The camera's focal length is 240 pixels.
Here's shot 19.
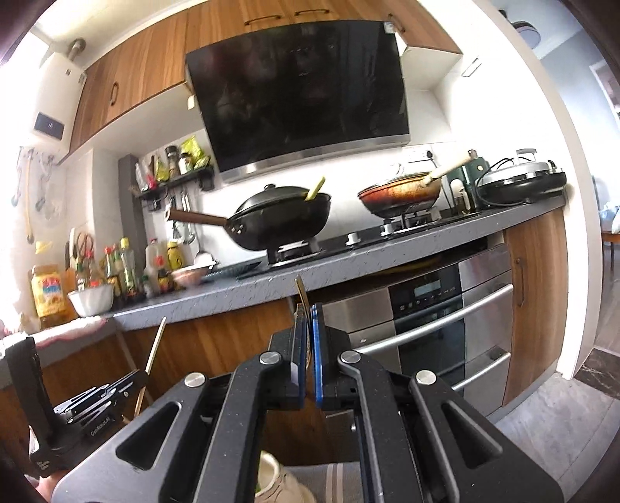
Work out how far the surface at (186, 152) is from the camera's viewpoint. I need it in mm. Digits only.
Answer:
899
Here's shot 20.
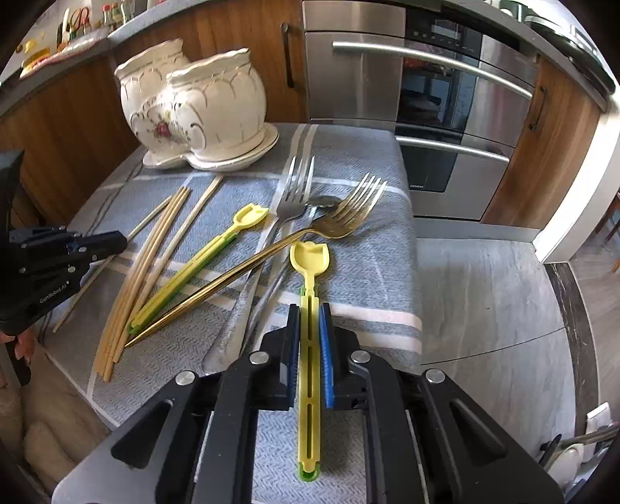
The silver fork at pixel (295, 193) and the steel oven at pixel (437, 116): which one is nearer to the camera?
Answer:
silver fork
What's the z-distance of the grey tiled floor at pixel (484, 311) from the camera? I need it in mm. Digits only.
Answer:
612
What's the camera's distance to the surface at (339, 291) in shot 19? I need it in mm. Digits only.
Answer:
507
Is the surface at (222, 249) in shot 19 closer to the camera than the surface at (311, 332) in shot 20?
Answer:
no
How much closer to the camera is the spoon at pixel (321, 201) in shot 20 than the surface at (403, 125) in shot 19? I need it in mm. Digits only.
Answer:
746
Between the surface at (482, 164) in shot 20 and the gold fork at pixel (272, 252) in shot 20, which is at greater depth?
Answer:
surface at (482, 164) in shot 20
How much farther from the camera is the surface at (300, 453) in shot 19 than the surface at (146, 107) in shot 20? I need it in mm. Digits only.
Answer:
319
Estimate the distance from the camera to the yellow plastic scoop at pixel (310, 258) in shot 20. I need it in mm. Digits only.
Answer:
152
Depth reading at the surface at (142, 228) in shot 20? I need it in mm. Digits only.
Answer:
191
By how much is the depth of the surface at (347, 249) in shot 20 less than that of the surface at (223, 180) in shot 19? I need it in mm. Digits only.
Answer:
814
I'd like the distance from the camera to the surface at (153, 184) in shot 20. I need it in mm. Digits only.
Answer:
235
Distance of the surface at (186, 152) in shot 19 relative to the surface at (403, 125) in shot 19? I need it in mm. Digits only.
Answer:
993
